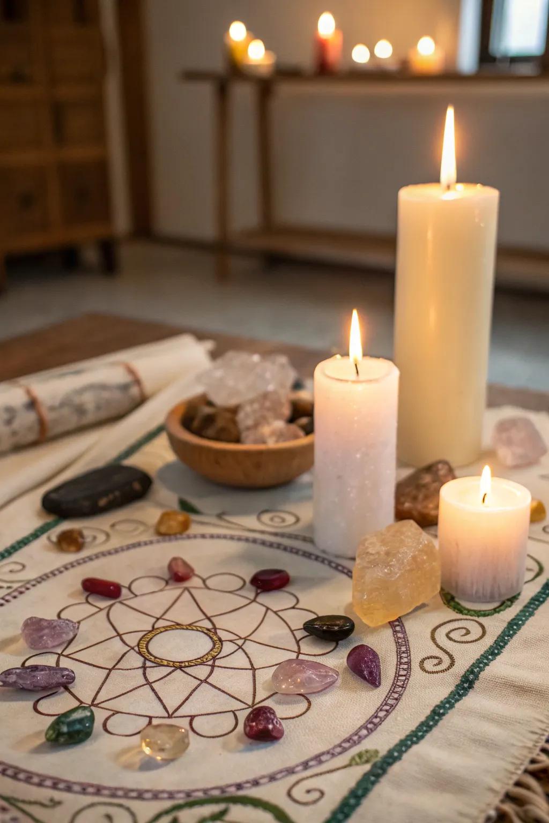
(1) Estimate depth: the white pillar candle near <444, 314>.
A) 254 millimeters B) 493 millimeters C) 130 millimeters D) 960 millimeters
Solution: D)
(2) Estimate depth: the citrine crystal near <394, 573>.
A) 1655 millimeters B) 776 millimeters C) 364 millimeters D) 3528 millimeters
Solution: B)
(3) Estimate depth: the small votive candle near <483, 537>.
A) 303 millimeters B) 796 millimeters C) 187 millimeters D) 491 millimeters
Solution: B)
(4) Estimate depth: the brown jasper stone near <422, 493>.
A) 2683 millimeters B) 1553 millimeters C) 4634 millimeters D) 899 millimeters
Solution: D)
